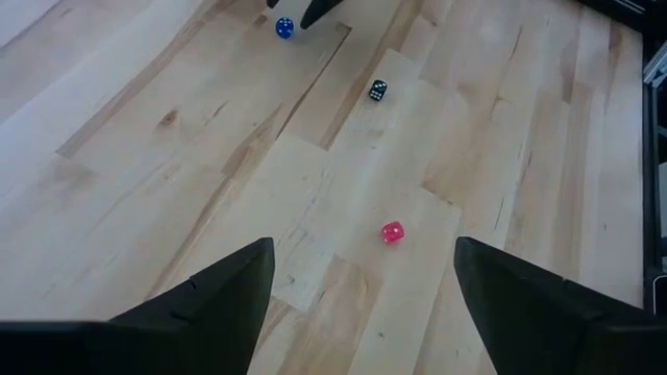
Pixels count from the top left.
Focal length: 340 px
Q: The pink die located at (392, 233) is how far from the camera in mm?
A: Judging by eye, the pink die located at (392, 233) is 265 mm from the camera.
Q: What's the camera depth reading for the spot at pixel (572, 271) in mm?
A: The depth of the spot at pixel (572, 271) is 301 mm.
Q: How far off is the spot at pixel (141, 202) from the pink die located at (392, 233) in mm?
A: The Euclidean distance from the pink die located at (392, 233) to the spot at pixel (141, 202) measures 189 mm.
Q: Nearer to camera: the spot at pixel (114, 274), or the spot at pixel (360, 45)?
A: Of the spot at pixel (114, 274) and the spot at pixel (360, 45), the one in front from the camera's view is the spot at pixel (114, 274).
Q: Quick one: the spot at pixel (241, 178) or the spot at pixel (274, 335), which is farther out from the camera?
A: Of the pair the spot at pixel (274, 335) and the spot at pixel (241, 178), the one farther out is the spot at pixel (241, 178).
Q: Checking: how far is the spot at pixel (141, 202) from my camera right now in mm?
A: The distance from the camera to the spot at pixel (141, 202) comes out to 245 mm.
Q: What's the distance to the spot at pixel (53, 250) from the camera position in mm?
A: The depth at the spot at pixel (53, 250) is 220 mm.
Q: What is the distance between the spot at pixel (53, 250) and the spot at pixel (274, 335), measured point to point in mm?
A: The distance from the spot at pixel (53, 250) to the spot at pixel (274, 335) is 156 mm.
